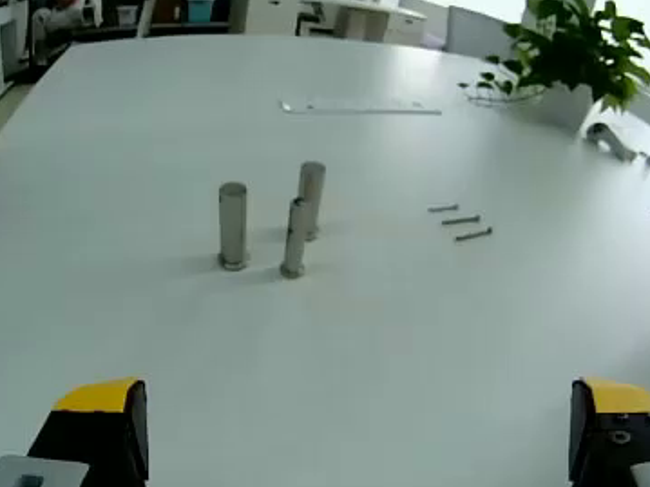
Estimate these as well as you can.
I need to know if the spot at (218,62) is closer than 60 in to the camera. yes
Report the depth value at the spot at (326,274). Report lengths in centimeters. The depth is 29.5 cm.
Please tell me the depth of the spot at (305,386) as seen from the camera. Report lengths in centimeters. Roughly 22.0 cm.
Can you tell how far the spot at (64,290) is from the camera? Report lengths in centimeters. The spot at (64,290) sits about 23.5 cm away.
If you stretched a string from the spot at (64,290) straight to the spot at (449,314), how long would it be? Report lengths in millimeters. Roughly 292 mm in a straight line.
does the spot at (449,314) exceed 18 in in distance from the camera no
